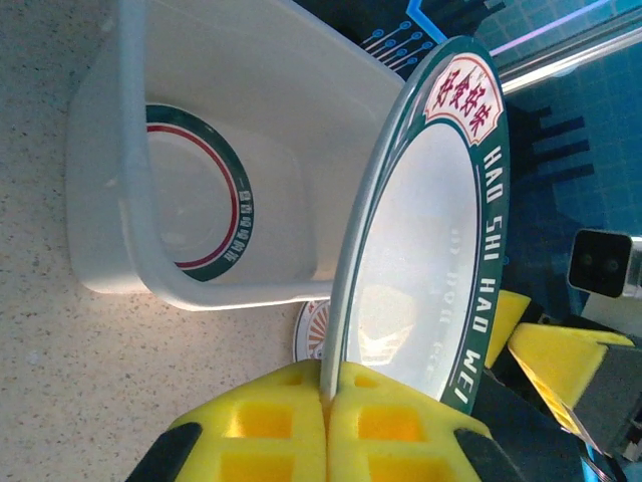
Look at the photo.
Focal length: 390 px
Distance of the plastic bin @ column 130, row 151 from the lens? about 186 millimetres
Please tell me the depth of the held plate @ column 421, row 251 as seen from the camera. about 180 millimetres
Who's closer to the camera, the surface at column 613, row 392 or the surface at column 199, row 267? the surface at column 613, row 392
